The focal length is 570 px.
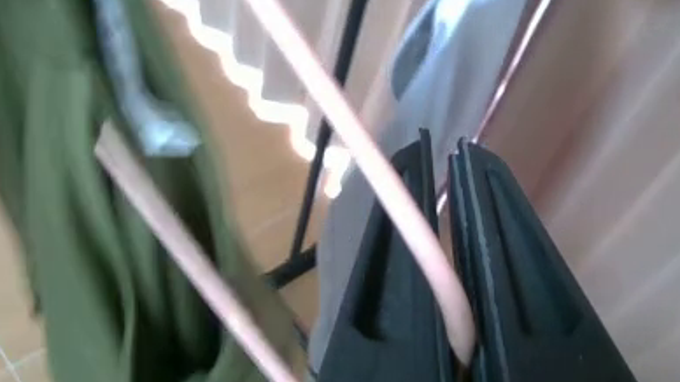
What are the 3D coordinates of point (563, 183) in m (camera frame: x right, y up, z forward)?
(0.359, 0.013, 0.882)

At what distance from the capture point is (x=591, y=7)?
0.69 metres

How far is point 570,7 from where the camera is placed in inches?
27.74

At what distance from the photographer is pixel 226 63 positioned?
144.1 centimetres

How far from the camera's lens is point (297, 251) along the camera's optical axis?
1.21 m

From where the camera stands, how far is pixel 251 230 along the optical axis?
1.25m

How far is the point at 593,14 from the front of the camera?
2.262ft

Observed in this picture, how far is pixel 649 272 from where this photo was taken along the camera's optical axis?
2.848ft

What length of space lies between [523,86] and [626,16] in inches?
7.53

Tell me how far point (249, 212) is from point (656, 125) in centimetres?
83.8

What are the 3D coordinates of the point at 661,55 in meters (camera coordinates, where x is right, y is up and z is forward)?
(0.394, 0.167, 0.656)

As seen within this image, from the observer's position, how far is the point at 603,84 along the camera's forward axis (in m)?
0.73

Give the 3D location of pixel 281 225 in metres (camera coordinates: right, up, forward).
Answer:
(-0.122, -0.073, 1.256)

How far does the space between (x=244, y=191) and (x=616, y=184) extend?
2.589 ft

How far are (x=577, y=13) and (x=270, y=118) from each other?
851mm

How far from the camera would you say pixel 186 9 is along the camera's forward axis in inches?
55.76

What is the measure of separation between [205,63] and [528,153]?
91.1cm

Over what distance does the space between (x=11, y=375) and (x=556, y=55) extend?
103.1 cm
